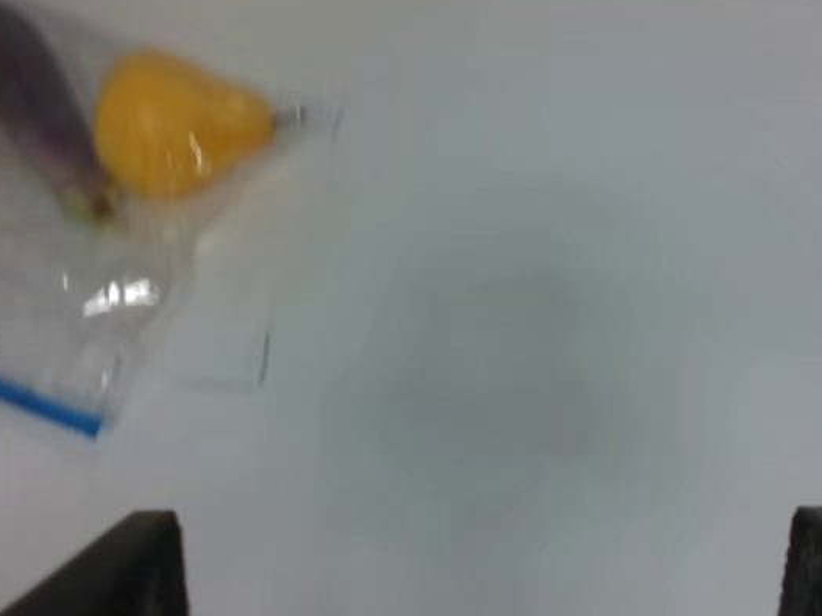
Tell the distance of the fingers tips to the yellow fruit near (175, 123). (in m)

around 0.421m

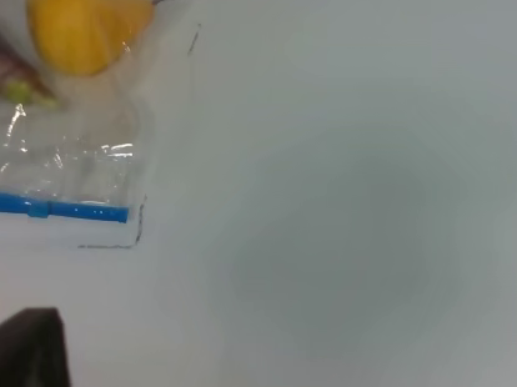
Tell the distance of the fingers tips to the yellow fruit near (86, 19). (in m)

around 0.431m

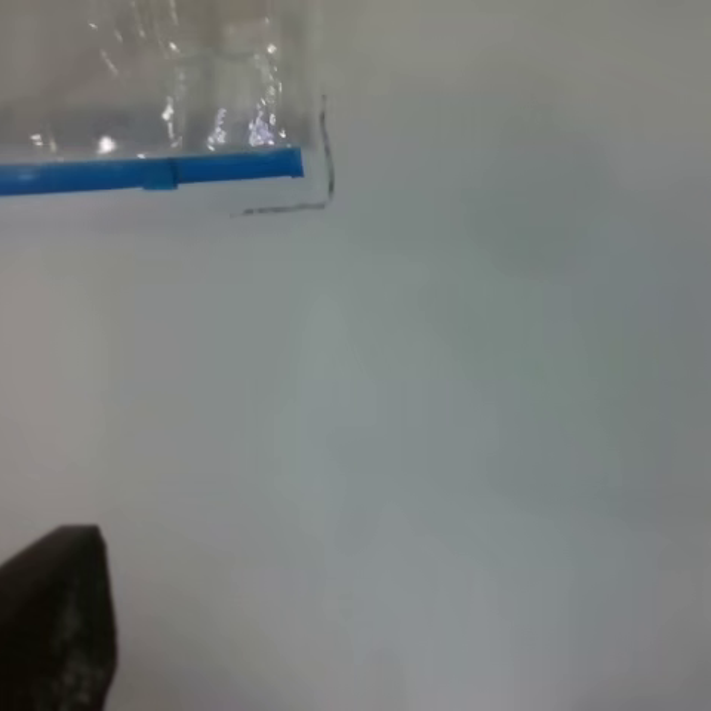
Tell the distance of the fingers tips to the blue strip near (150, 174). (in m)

around 0.260m

